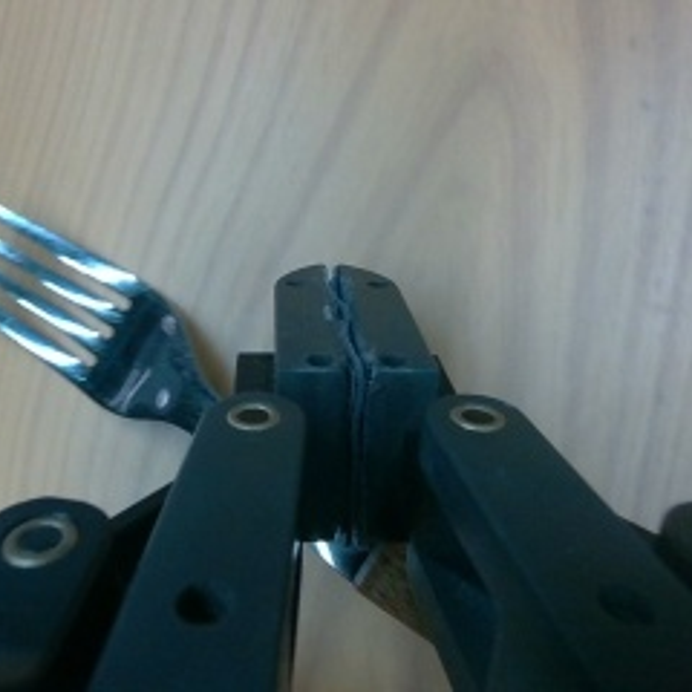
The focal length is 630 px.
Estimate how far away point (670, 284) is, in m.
0.097
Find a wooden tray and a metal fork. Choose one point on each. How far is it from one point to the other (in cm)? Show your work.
Wooden tray: pixel (609, 171), depth: about 10.2 cm
Metal fork: pixel (142, 379), depth: about 11.8 cm
Offset in the image plane: about 8.8 cm
Depth offset = 11.8 - 10.2 = 1.6 cm
Total distance = sqrt(offset in the image plane^2 + depth offset^2) = sqrt(8.8^2 + 1.6^2) = 8.9 cm
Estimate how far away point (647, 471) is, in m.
0.094
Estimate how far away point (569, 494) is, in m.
0.063
